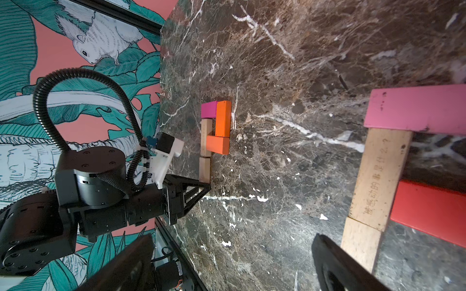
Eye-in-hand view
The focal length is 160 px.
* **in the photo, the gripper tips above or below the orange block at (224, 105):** below
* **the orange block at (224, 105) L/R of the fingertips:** left
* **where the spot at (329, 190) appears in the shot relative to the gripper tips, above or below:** above
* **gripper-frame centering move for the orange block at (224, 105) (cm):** 1.4 to the left and 2.3 up
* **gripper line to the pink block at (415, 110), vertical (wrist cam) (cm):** 6.0 up
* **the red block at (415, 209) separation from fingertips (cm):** 13.2
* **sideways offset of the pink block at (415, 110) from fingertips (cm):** 12.9 to the right
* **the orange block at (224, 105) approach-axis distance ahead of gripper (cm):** 23.3
